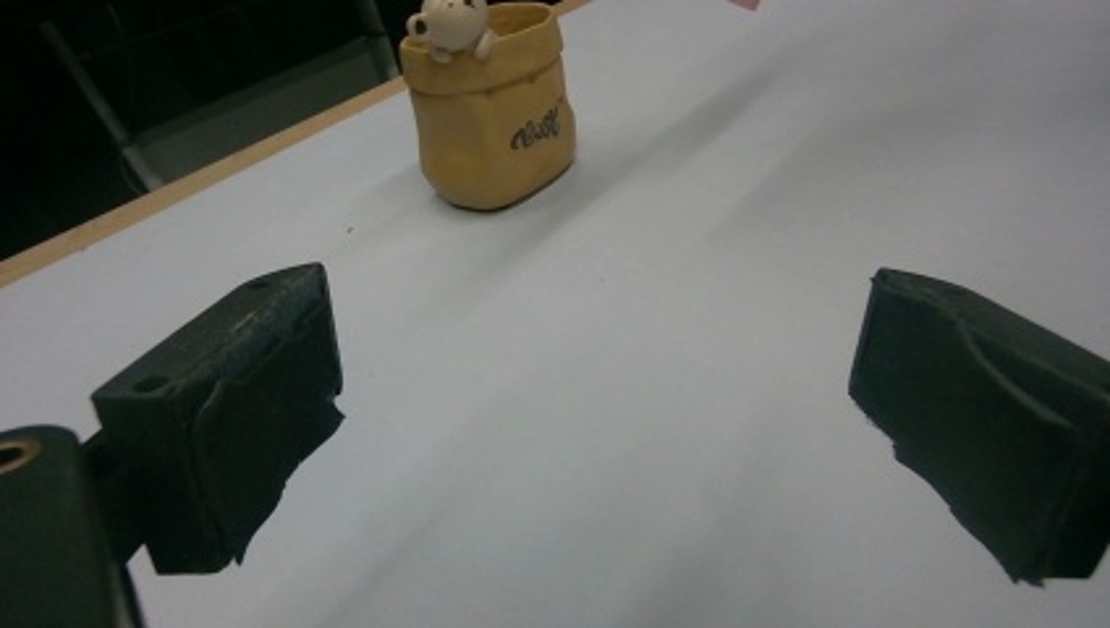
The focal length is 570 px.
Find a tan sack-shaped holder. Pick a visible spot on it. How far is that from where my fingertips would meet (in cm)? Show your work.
Where the fingertips would meet: pixel (605, 324), depth ≈ 11.2 cm
Tan sack-shaped holder: pixel (490, 105), depth ≈ 25.6 cm
Forward = object depth - fingertip depth = 25.6 - 11.2 = 14.4 cm
Right of the fingertips ≈ -3.9 cm
Down from the fingertips ≈ -9.6 cm
Straight-line distance = sqrt(forward^2 + right^2 + down^2) = sqrt(14.4^2 + (-3.9)^2 + (-9.6)^2) = 17.7 cm
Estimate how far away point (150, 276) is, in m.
0.299
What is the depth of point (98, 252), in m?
0.330
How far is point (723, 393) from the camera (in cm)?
18.3
